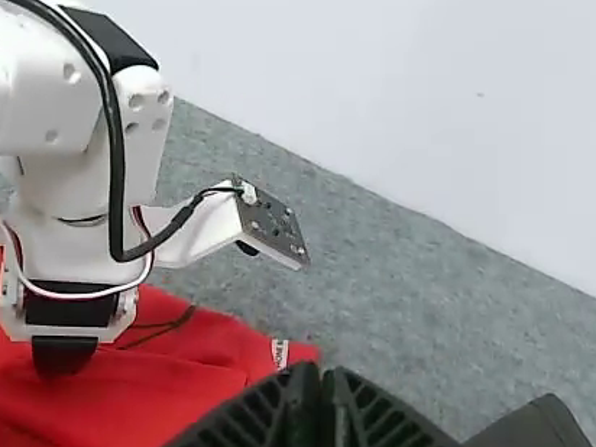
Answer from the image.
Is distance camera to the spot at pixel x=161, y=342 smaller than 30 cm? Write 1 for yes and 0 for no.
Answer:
0
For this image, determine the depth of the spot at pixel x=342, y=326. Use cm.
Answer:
The spot at pixel x=342, y=326 sits about 46.3 cm away.
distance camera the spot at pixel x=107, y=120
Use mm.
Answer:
Estimated at 216 mm.
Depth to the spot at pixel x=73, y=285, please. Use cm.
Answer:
Close to 25.2 cm.
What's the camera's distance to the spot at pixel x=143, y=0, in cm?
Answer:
Roughly 58.7 cm.
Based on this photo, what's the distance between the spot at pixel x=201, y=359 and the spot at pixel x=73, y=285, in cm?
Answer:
About 13.7 cm apart.
